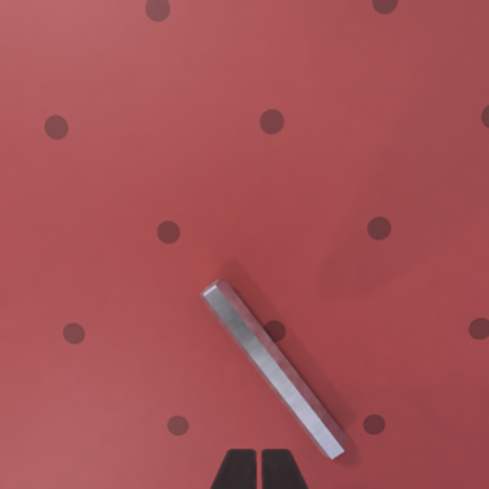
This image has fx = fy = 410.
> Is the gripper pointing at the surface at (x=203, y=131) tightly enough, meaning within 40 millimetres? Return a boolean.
False
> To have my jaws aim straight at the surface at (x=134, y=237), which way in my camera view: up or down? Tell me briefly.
Should be up.
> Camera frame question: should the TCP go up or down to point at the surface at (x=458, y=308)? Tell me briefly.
In the picture, up.
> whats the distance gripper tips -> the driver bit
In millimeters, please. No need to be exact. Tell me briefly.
Looks like 29 millimetres.
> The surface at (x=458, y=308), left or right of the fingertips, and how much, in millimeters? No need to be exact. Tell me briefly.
Best guess: 58 millimetres to the right.
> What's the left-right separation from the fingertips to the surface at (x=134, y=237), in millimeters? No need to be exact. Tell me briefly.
Maybe 36 millimetres to the left.
